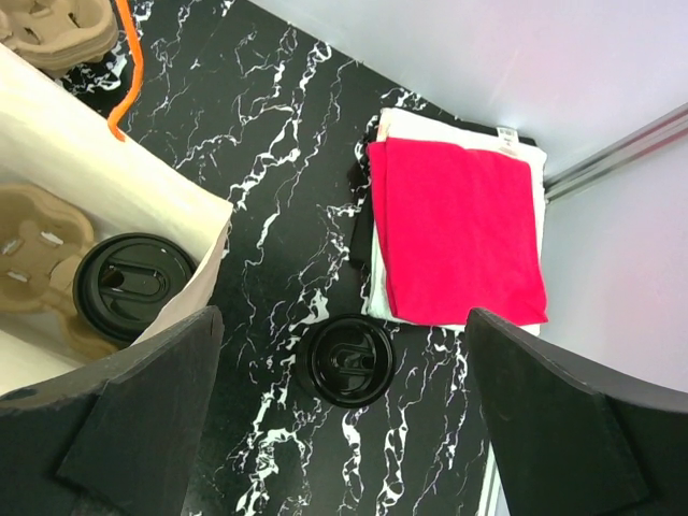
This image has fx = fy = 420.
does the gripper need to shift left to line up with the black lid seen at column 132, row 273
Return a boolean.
true
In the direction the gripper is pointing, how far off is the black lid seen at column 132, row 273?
113 mm
